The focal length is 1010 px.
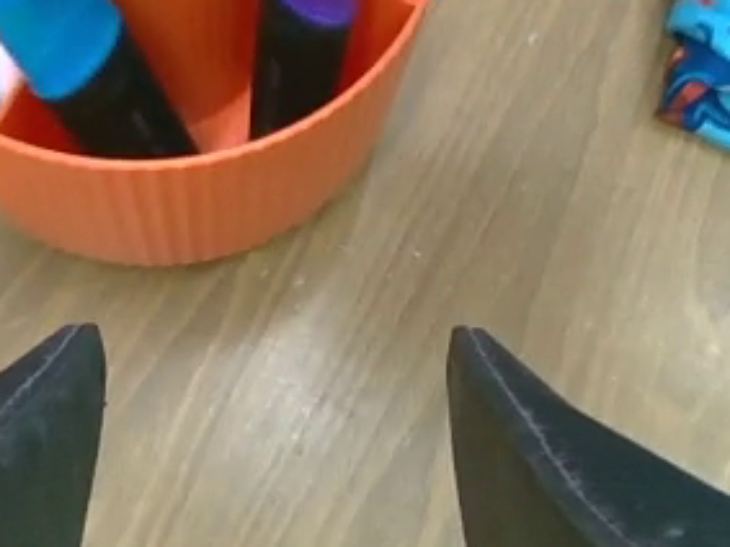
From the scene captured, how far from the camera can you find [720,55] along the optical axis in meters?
0.33

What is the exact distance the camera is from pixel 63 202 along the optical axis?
23.6cm

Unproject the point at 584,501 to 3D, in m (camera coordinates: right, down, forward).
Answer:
(0.018, 0.019, 0.086)

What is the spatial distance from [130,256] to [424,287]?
0.10m

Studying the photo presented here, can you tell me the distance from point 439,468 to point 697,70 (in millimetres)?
152

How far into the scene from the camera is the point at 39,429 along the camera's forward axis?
114 mm

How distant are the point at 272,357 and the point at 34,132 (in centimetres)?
10.3

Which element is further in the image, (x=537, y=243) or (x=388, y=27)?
(x=537, y=243)

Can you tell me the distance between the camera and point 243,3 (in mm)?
256

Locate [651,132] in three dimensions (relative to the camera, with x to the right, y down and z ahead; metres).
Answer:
(0.097, -0.048, 0.345)

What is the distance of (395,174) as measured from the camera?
32.8 cm

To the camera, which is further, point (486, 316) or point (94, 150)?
point (486, 316)

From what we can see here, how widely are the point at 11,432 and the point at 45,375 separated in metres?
0.02

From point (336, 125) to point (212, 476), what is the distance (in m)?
0.11

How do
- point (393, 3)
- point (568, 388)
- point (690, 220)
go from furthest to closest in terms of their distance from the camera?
point (690, 220), point (568, 388), point (393, 3)

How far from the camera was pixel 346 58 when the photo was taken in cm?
26.2

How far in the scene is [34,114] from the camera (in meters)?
0.23

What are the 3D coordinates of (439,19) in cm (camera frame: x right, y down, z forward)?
(2.6, -8.9, 34.9)

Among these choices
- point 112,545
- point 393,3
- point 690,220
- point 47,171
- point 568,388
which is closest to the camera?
point 47,171

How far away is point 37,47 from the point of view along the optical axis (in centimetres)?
20.4

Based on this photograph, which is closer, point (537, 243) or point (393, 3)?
point (393, 3)

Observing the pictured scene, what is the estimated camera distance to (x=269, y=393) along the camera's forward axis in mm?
300

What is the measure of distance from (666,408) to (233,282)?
0.14 meters
